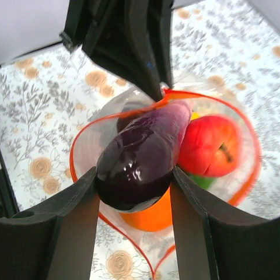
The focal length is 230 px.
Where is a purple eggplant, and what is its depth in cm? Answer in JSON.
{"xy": [140, 154], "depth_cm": 12.2}
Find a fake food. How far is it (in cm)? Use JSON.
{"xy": [210, 146], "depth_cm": 21.3}
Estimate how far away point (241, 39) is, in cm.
56.7
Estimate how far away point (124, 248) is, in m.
0.367
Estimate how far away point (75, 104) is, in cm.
47.0
